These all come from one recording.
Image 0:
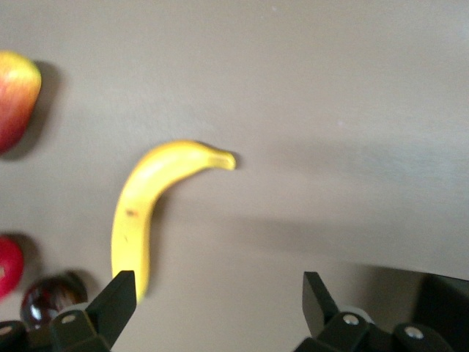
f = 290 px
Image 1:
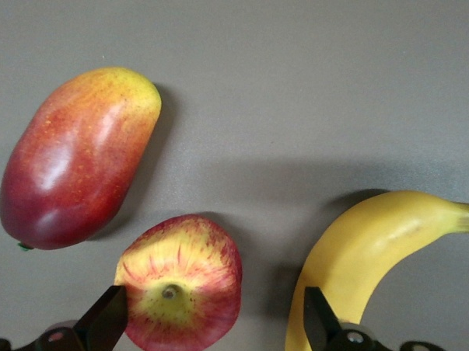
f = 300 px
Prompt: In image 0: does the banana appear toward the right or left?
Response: left

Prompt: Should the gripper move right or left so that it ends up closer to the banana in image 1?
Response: right

